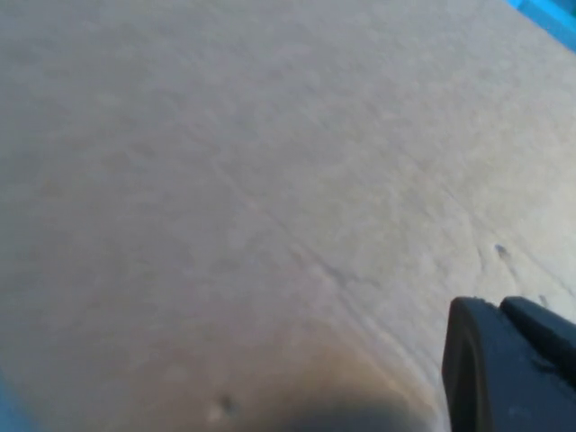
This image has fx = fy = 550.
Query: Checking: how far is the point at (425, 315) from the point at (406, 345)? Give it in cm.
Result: 1.3 cm.
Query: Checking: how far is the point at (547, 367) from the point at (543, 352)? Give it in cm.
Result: 0.6 cm.
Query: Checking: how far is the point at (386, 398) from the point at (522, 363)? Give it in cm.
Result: 6.2 cm.
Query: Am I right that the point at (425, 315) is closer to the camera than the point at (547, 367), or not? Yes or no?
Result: No.
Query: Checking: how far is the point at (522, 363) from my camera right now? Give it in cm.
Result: 8.8 cm.
